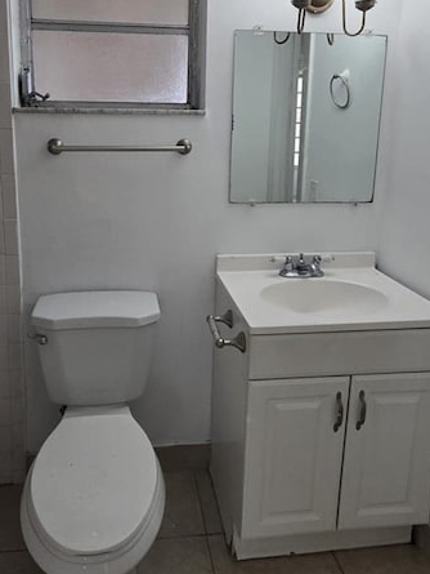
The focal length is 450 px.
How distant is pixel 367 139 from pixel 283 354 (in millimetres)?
893

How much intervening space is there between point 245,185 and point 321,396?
29.5 inches

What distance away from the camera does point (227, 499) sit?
171cm

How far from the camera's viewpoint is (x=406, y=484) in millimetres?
1631

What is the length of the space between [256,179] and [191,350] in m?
0.72

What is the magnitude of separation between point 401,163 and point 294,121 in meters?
0.41

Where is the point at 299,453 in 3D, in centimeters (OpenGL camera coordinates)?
(24, -48, -152)

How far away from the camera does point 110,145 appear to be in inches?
59.0

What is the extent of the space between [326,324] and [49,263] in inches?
38.0

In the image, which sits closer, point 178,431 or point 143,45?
point 143,45

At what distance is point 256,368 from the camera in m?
1.38

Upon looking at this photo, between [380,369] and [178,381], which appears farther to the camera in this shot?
[178,381]

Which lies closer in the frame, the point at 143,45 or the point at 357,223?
the point at 143,45

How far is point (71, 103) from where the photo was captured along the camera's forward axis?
1.53 m

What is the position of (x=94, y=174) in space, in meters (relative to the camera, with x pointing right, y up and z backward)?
(-0.43, 0.40, -1.53)

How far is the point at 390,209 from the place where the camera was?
5.78 ft

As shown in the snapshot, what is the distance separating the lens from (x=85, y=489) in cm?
127

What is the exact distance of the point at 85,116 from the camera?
1.45 metres

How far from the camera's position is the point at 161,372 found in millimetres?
1873

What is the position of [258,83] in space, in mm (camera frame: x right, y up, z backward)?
(155, 738, -1551)

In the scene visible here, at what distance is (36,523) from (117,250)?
2.77 feet
